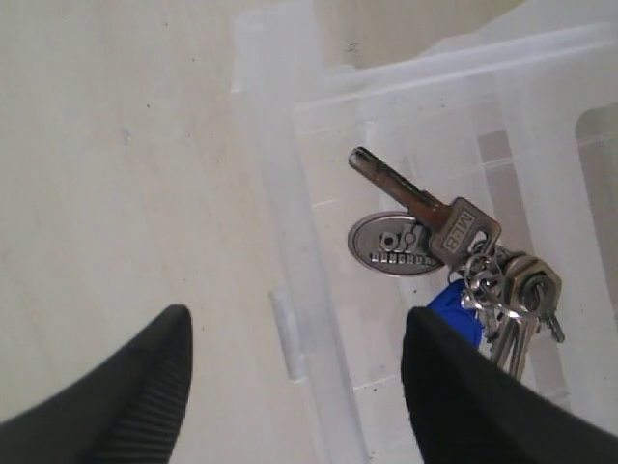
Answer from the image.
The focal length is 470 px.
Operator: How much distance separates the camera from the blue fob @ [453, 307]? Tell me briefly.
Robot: About 17.6 cm from the camera.
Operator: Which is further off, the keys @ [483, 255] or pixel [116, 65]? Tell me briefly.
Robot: It's pixel [116, 65].
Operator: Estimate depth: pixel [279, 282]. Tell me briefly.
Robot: It's roughly 31.2 cm from the lens.
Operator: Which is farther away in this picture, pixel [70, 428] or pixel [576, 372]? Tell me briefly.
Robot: I think pixel [576, 372].
